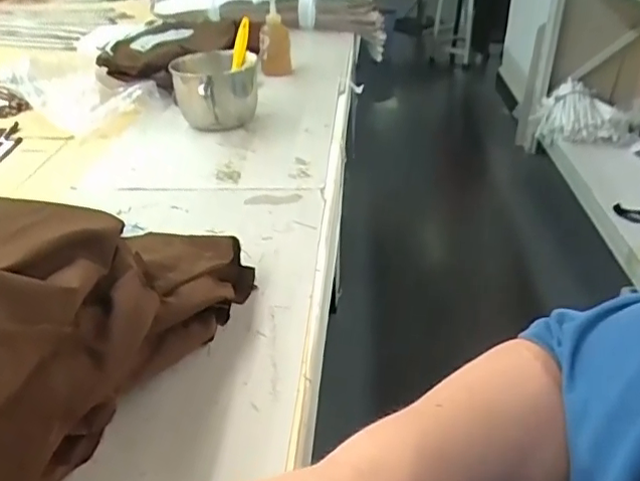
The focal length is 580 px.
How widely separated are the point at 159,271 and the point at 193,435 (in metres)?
0.158

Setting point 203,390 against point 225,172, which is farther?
point 225,172

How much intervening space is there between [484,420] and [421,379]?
165.9 cm

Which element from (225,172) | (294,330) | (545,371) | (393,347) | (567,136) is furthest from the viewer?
(567,136)

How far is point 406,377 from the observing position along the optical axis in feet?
6.179

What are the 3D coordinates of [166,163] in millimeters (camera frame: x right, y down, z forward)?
(-223, -111, 831)

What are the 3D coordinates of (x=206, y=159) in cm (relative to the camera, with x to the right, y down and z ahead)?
(-16.6, -11.8, 84.2)

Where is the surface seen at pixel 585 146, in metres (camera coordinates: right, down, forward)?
(1.123, -0.398, 2.460)

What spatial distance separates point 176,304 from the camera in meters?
0.497

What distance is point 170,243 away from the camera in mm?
603

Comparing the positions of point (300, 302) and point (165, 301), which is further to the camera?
point (300, 302)

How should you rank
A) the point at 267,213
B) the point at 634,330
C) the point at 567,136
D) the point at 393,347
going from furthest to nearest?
the point at 567,136, the point at 393,347, the point at 267,213, the point at 634,330

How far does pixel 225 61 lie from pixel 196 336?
22.72 inches

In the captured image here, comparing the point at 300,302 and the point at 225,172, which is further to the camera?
the point at 225,172

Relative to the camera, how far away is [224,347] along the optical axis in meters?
0.524

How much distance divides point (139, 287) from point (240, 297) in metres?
0.135

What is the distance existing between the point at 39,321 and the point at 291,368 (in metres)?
0.212

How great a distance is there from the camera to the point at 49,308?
0.374 meters

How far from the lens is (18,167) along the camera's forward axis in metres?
0.871

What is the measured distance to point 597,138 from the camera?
2.563 meters

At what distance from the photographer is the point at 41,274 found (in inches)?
15.64

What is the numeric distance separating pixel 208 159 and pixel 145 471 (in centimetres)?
50.7

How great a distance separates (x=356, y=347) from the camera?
1.806 m
